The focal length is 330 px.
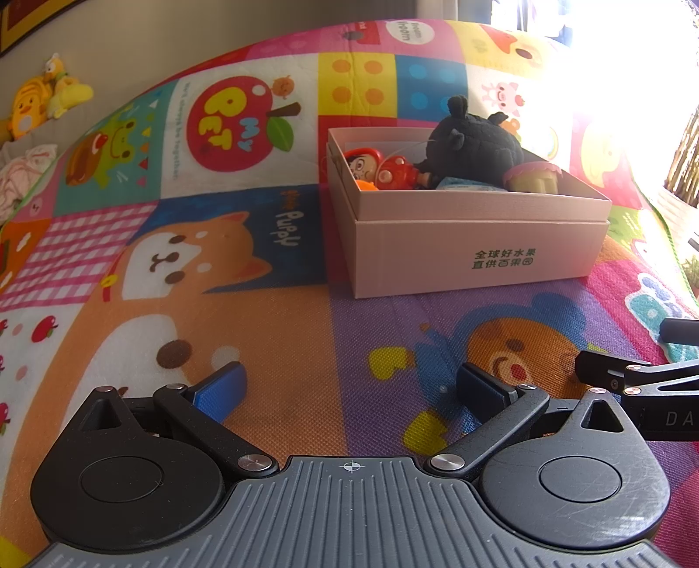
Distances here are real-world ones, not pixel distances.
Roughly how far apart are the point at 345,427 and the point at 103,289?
8.79 inches

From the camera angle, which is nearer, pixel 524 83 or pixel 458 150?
pixel 458 150

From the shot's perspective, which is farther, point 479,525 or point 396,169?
point 396,169

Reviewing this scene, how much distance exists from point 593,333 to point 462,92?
353 mm

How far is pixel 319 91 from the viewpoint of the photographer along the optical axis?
0.349 metres

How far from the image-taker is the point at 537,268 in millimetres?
204

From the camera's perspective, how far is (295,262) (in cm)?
23.6

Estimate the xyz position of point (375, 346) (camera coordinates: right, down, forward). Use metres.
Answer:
(0.013, 0.030, 0.171)

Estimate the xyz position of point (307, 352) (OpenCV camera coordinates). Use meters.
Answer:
(-0.022, 0.033, 0.168)

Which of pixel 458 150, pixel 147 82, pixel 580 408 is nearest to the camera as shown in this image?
pixel 580 408

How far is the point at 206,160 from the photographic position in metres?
0.350

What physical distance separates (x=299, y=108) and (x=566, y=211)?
317 millimetres

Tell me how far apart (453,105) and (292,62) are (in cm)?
23.4

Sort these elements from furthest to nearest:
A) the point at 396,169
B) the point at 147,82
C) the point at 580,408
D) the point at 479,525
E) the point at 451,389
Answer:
the point at 147,82, the point at 396,169, the point at 451,389, the point at 580,408, the point at 479,525

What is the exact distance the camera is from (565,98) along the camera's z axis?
374 mm

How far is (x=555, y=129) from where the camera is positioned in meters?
0.392

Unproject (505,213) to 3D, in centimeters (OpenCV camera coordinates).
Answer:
(9.1, -4.5, 17.4)

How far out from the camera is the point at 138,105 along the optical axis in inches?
13.29

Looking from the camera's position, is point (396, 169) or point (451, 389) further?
point (396, 169)

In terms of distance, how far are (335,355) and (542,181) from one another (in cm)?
20.9

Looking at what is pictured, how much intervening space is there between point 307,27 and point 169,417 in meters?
1.283

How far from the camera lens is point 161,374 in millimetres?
153

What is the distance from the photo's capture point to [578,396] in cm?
13.6
